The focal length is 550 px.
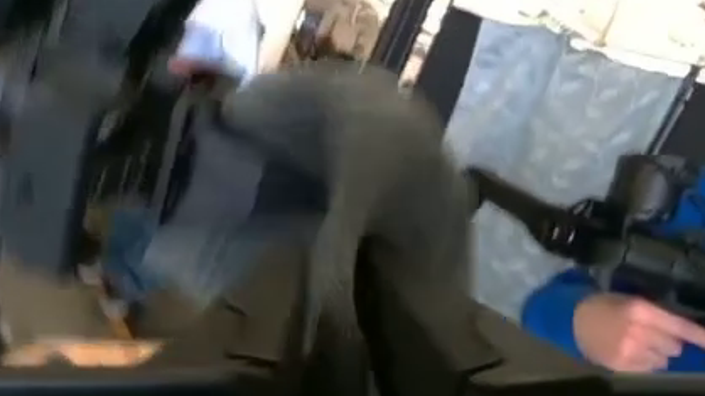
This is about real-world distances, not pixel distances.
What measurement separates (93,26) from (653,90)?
234.3 cm

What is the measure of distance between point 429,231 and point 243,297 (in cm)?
4.1

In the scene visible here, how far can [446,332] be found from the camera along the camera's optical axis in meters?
0.070

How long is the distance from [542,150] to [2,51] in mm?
2417

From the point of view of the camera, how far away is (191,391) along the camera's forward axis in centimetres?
3.5

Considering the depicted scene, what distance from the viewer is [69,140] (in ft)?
0.559

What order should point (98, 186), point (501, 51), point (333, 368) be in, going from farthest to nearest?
point (501, 51) → point (98, 186) → point (333, 368)

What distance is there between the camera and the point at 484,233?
2595mm

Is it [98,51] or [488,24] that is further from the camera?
[488,24]

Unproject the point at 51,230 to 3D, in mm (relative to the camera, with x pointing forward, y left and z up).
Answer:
(175, 102, -11)

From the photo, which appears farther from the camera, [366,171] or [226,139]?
[226,139]

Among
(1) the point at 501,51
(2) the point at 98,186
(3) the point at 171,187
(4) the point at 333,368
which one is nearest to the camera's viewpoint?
(4) the point at 333,368

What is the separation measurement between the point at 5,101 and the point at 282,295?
0.693ft

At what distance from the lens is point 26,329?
29.58 inches

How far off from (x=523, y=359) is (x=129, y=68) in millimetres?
223

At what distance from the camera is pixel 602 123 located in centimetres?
228.7

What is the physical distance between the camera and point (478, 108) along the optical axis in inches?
101.32

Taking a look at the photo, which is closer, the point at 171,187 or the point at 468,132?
the point at 171,187

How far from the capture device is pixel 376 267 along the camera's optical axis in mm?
91

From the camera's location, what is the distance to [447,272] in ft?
0.348

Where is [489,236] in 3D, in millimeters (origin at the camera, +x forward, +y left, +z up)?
(2581, -615, -172)

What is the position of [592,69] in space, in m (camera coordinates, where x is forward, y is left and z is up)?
(2.321, -0.977, 0.530)

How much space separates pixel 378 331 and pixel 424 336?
19 millimetres
